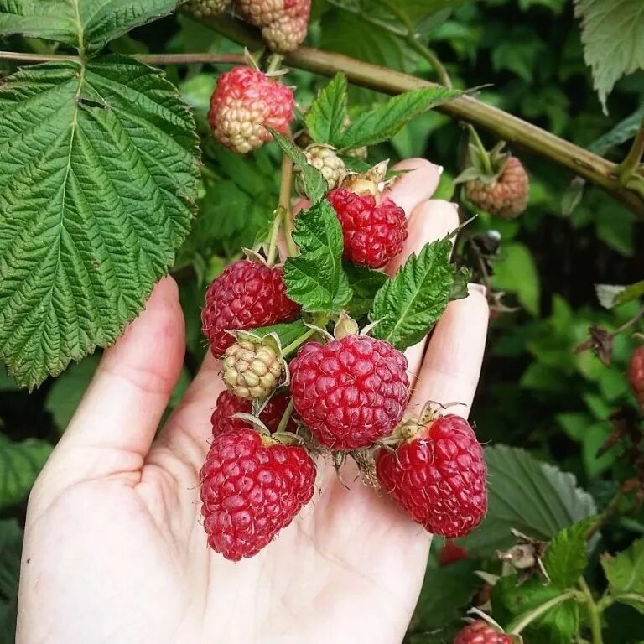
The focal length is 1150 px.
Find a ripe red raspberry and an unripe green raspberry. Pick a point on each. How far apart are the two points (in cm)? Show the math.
Ripe red raspberry: at (251, 490), depth ≈ 22.6 cm
Unripe green raspberry: at (251, 369), depth ≈ 22.0 cm
Gap across the image ≈ 2.4 cm
Depth gap = 22.6 - 22.0 = 0.6 cm
Distance = √(gap across the image² + depth gap²) = √(2.4² + 0.6²) = 2.5 cm
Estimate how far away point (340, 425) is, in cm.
21.8
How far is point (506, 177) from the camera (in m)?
0.296
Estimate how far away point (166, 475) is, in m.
0.277
